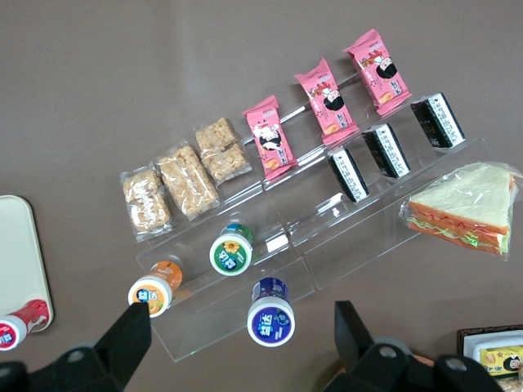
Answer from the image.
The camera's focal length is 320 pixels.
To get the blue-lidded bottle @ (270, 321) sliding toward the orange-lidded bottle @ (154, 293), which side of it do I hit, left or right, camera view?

Right.

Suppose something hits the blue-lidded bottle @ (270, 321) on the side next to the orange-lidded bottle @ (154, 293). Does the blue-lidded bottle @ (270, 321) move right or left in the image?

Right.

